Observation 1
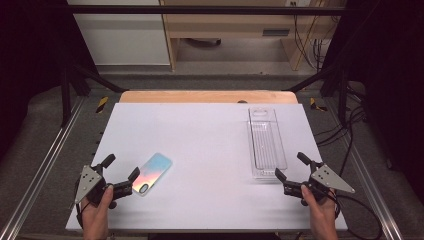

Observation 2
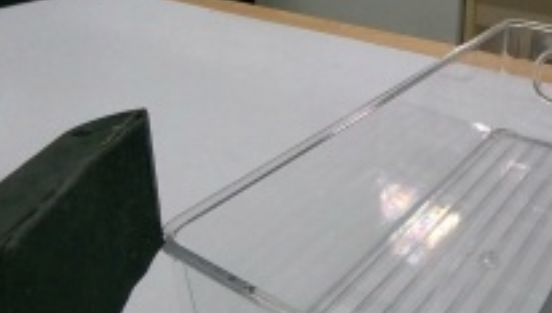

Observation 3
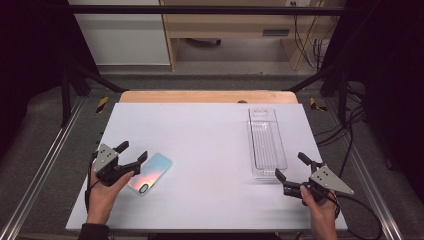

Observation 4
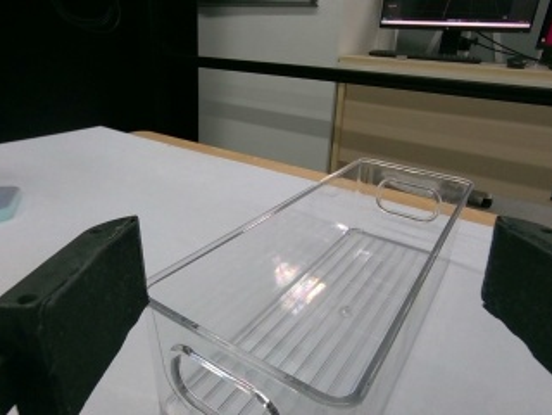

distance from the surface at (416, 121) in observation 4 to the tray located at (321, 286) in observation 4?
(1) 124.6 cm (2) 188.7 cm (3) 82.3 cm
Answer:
1
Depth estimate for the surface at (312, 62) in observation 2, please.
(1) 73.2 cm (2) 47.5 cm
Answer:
2
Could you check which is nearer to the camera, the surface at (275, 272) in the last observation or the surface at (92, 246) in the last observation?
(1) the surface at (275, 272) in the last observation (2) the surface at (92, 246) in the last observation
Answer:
2
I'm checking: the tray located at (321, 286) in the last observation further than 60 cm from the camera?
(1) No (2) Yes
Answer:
1
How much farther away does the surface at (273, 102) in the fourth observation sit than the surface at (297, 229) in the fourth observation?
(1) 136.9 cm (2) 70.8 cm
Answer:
1
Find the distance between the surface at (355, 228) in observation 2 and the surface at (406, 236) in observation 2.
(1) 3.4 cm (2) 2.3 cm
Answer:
1
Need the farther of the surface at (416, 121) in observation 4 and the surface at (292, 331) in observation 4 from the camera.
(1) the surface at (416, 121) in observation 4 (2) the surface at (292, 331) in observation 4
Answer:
1
